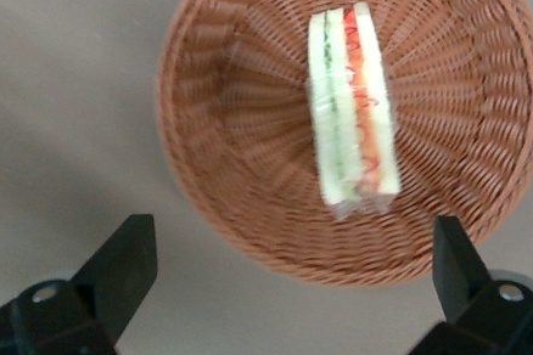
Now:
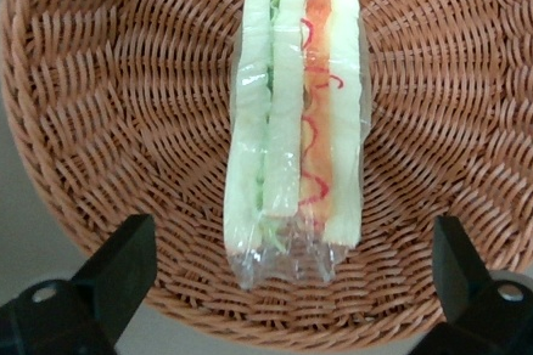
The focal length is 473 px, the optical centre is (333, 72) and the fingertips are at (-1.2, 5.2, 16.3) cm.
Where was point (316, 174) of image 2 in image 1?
[370, 155]
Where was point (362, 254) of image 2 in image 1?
[402, 219]
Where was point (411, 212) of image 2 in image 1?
[434, 184]
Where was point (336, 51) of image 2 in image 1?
[371, 83]
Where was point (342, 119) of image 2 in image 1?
[380, 123]
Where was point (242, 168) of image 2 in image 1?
[328, 157]
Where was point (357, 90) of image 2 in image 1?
[386, 105]
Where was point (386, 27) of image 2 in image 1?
[398, 61]
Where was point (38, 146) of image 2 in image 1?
[184, 167]
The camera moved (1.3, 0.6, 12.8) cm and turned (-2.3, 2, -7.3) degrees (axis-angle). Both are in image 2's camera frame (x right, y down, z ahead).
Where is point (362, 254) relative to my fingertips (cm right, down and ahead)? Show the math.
Match in image 1: (402, 219)
Lens distortion: small
Corrected for the turn = (402, 219) rotated by (2.3, -2, 7.3) degrees = (367, 204)
Parallax in y = 204 - 254 = -50 px
Pixels from centre = 204 - 72 = 132 px
Depth = (focal length × move down - pixels from centre × move ahead) / parallax = (473 × 0.6 - 132 × 12.8) / (-50) = (283.8 - 1689.6) / (-50) = -1405.8 / (-50) = 28.1 cm
Right of the camera = (x - centre x) × depth / focal length = (362 - 333) × 28.1 / 473 = 1.7 cm
Down from the camera = (y - centre y) × depth / focal length = (254 - 72) × 28.1 / 473 = 10.8 cm
Offset = (right, down, depth) - fingertips = (1.7, 10.8, 28.1) - (-1.2, 5.2, 16.3) = (2.9, 5.6, 11.8) cm
If I closed now, would that point be between the fingertips? no
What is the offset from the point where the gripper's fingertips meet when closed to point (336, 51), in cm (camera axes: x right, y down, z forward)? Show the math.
Match in image 1: (371, 83)
Lens distortion: small, but the parallax is too slight for a reliable depth
Estimated depth ≈ 17.7 cm
Right of the camera = (x - centre x) × depth / focal length = (336 - 333) × 17.7 / 473 = 0.1 cm
Down from the camera = (y - centre y) × depth / focal length = (51 - 72) × 17.7 / 473 = -0.8 cm
Offset = (right, down, depth) - fingertips = (0.1, -0.8, 17.7) - (-1.2, 5.2, 16.3) = (1.3, -6.0, 1.4) cm
If I closed now, would that point be between the fingertips? no
